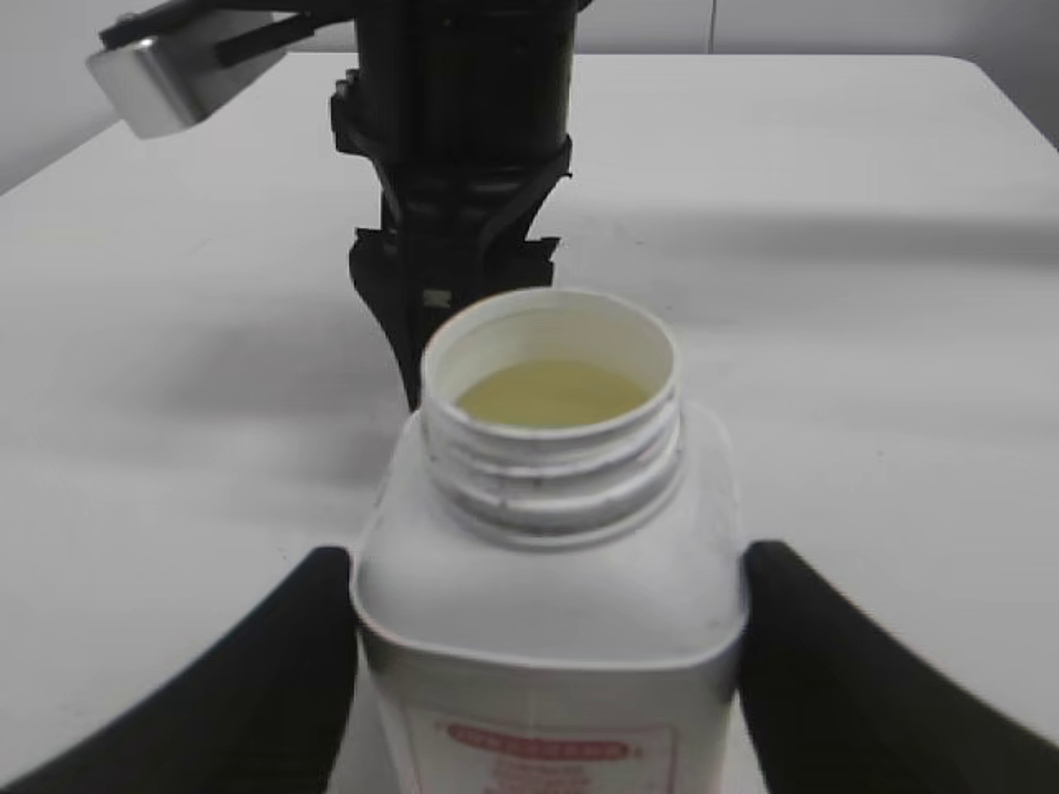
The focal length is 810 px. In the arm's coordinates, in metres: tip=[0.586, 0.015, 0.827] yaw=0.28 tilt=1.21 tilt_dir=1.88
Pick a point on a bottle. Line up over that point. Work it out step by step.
Bottle: at (550, 564)
Spot straight below the gripper: (548, 610)
Error right in the picture ~ 0.002 m
Error up in the picture ~ -0.006 m, ignoring height (the point only appears above the landing spot because of the viewpoint)
Picture right, in the arm's axes = (cos(yaw), sin(yaw)) = (cos(0.28), sin(0.28)) = (0.961, 0.276)
Picture up, in the arm's axes = (-sin(yaw), cos(yaw)) = (-0.276, 0.961)
Move = error right * picture right + error up * picture up = 0.002 * (0.961, 0.276) + (-0.006) * (-0.276, 0.961) = (0.004, -0.005) m
Goal = tip + move = (0.586, 0.015) + (0.004, -0.005) = (0.590, 0.010) m
Length of the move = sqrt(0.004**2 + (-0.005)**2) = 0.006 m
Already lined up (within 0.02 m)? 0.006 < 0.02, so yes
